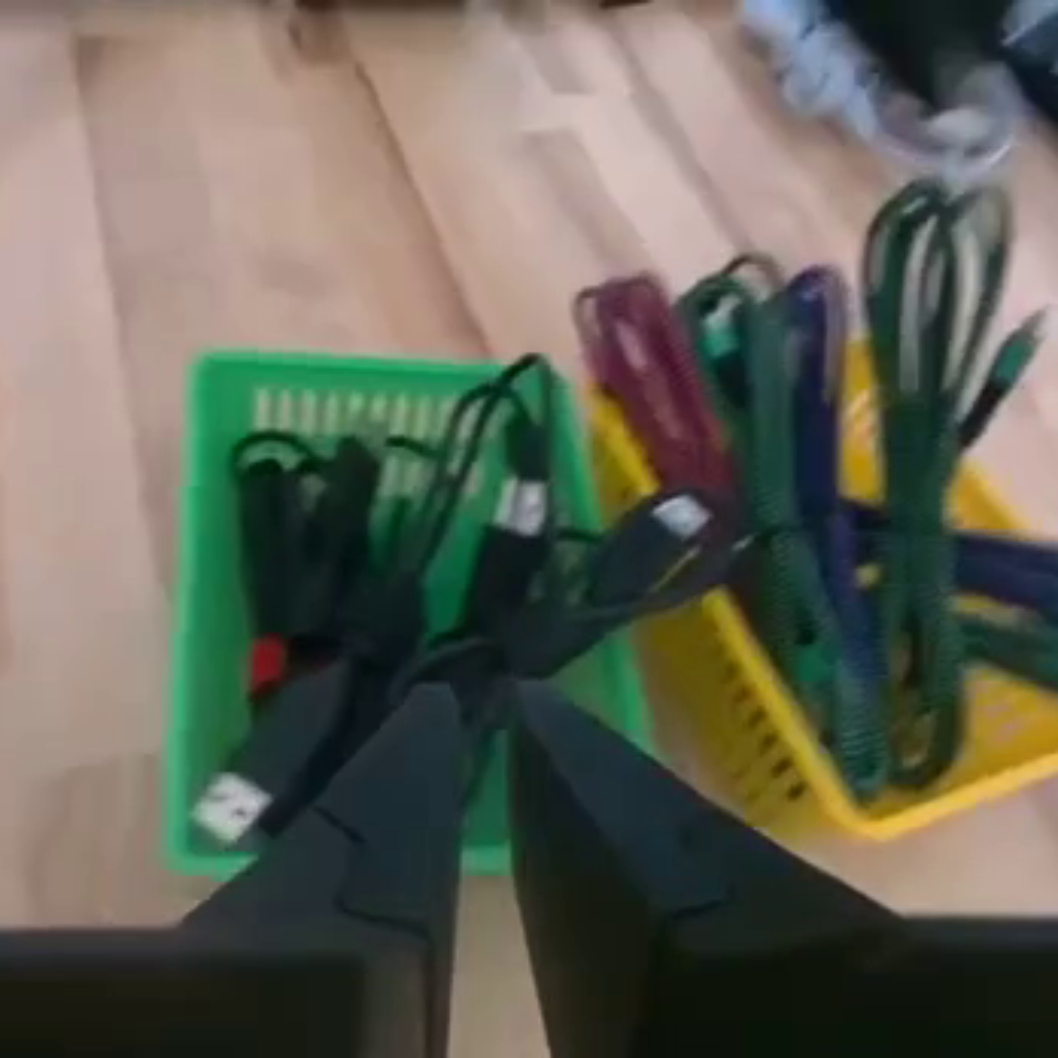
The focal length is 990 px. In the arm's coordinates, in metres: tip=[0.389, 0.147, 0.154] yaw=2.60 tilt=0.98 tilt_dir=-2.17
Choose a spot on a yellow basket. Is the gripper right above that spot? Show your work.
Yellow basket: pixel (1035, 731)
Going straight down, the gripper lands at: (378, 1014)
Offset right in the image ≈ 0.176 m
Offset up in the image ≈ 0.068 m
Image right, in the arm's axes = (cos(yaw), sin(yaw)) = (cos(2.60), sin(2.60)) = (-0.857, 0.516)
Image up, in the arm's axes = (-sin(yaw), cos(yaw)) = (-0.516, -0.857)
Move = offset right × image right + offset up × image up = 0.176 × (-0.857, 0.516) + 0.068 × (-0.516, -0.857) = (-0.186, 0.033) m
Target = tip + move = (0.389, 0.147) + (-0.186, 0.033) = (0.203, 0.180) m
Length of the move = √((-0.186)² + 0.033²) = 0.189 m
Lined up (within 0.02 m)? 0.189 ≥ 0.02, so no
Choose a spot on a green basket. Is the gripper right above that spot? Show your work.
Green basket: pixel (305, 393)
Going straight down, the gripper lands at: (378, 1014)
Offset right in the image ≈ -0.029 m
Offset up in the image ≈ 0.159 m
Image right, in the arm's axes = (cos(yaw), sin(yaw)) = (cos(2.60), sin(2.60)) = (-0.857, 0.516)
Image up, in the arm's axes = (-sin(yaw), cos(yaw)) = (-0.516, -0.857)
Move = offset right × image right + offset up × image up = -0.029 × (-0.857, 0.516) + 0.159 × (-0.516, -0.857) = (-0.057, -0.151) m
Target = tip + move = (0.389, 0.147) + (-0.057, -0.151) = (0.332, -0.004) m
Length of the move = √((-0.057)² + (-0.151)²) = 0.161 m
Lined up (within 0.02 m)? 0.161 ≥ 0.02, so no
